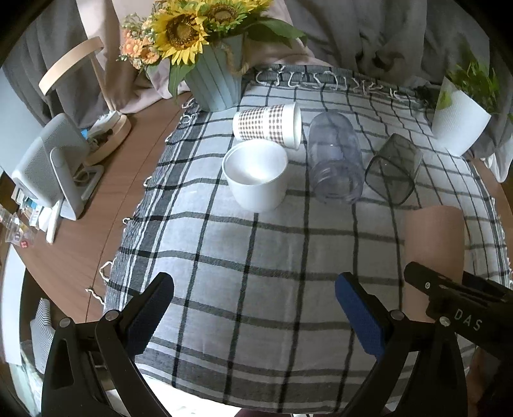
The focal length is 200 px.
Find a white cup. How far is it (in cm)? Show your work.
Position in the image: (253, 165)
Opposite edges: (254, 139), (254, 212)
Apparent size = 212 - 139 = 73 px
Physical size ≈ 8.1 cm
Distance = focal length × physical size / apparent size = 200 × 8.1 / 73 = 22.2 cm
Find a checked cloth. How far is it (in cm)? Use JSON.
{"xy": [253, 329], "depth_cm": 17.0}
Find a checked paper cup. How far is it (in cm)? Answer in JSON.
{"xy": [276, 123], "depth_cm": 23.6}
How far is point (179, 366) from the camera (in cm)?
15.3
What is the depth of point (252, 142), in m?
0.206
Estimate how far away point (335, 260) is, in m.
0.194
